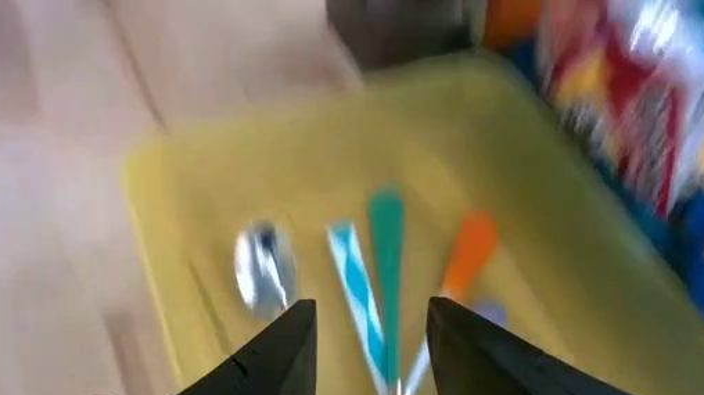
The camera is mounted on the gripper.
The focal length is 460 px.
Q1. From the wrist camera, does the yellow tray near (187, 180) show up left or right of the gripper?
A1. Left

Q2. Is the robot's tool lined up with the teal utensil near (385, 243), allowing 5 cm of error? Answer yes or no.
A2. Yes

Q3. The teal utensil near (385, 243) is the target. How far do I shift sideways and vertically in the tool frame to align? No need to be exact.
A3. Right: 1 cm, then down: 3 cm

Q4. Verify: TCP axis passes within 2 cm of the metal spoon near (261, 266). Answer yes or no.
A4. No

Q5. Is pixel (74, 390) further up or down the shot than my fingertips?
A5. Down

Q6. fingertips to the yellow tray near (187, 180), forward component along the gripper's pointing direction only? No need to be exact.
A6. Approx. 11 cm

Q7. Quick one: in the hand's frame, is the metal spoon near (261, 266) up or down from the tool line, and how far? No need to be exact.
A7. Down: 3 cm

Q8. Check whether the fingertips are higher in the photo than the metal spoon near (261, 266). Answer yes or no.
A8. No

